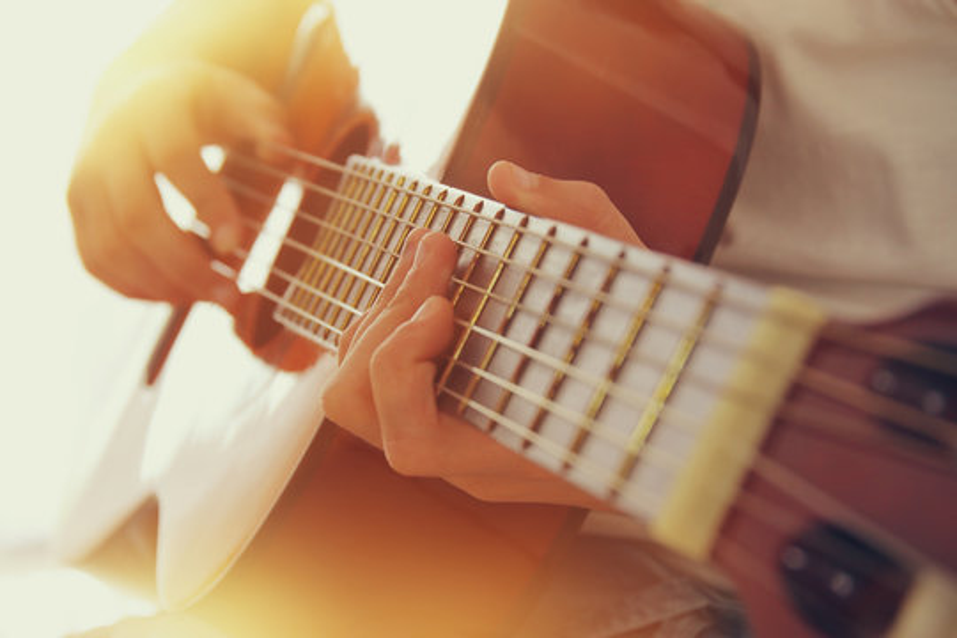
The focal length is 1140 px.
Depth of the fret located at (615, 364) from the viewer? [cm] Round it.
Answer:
23
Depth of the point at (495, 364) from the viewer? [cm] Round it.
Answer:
26
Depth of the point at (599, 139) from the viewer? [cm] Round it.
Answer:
33
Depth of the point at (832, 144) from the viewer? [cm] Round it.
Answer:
34
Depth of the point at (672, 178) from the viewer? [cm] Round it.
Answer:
33
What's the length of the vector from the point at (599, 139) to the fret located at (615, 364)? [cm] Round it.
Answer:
12
